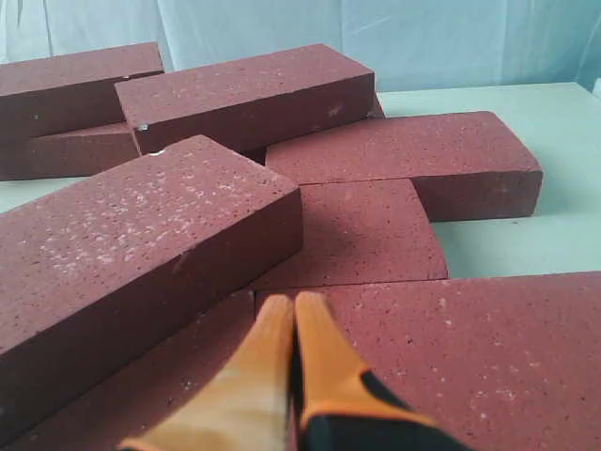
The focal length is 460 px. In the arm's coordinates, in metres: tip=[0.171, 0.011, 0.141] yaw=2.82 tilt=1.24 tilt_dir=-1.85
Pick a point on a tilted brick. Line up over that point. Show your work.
Tilted brick: at (142, 244)
Spot straight below the gripper: below the image
Error right in the image ≈ -0.092 m
Error up in the image ≈ 0.113 m
Image right, in the arm's axes = (cos(yaw), sin(yaw)) = (cos(2.82), sin(2.82)) = (-0.949, 0.316)
Image up, in the arm's axes = (-sin(yaw), cos(yaw)) = (-0.316, -0.949)
Move = error right × image right + error up × image up = -0.092 × (-0.949, 0.316) + 0.113 × (-0.316, -0.949) = (0.052, -0.136) m
New position = tip + move = (0.171, 0.011) + (0.052, -0.136) = (0.223, -0.125) m
Distance to move = √(0.052² + (-0.136)²) = 0.146 m
Lined up to begin with (within 0.02 m)? 0.146 ≥ 0.02, so no
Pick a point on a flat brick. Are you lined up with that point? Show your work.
Flat brick: at (470, 357)
Spot straight below the gripper: below the image
Error right in the image ≈ 0.079 m
Error up in the image ≈ 0.065 m
Image right, in the arm's axes = (cos(yaw), sin(yaw)) = (cos(2.82), sin(2.82)) = (-0.949, 0.316)
Image up, in the arm's axes = (-sin(yaw), cos(yaw)) = (-0.316, -0.949)
Move = error right × image right + error up × image up = 0.079 × (-0.949, 0.316) + 0.065 × (-0.316, -0.949) = (-0.096, -0.037) m
New position = tip + move = (0.171, 0.011) + (-0.096, -0.037) = (0.075, -0.026) m
Distance to move = √((-0.096)² + (-0.037)²) = 0.103 m
Lined up (within 0.02 m)? 0.103 ≥ 0.02, so no
